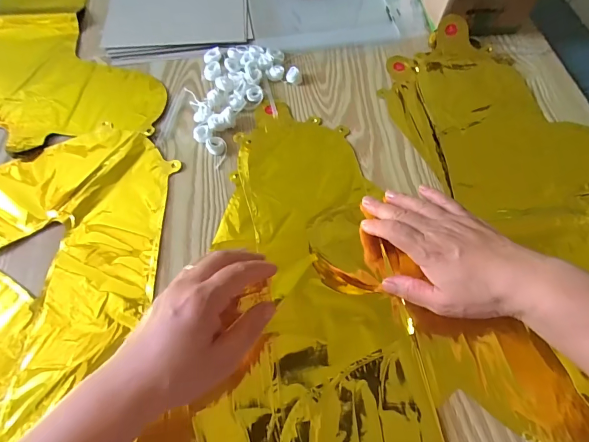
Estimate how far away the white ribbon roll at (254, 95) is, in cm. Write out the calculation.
Edges: (254, 84), (254, 104)
Real size ~ 2.3 cm
Size in the image = 104 - 84 = 20 px
Focal length ~ 370 px
Distance = focal length * real size / size in the image = 370 * 2.3 / 20 = 42.5 cm
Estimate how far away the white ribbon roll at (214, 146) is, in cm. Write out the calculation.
Edges: (205, 145), (226, 145)
Real size ~ 2.5 cm
Size in the image = 226 - 205 = 21 px
Distance = focal length * real size / size in the image = 370 * 2.5 / 21 = 44.0 cm
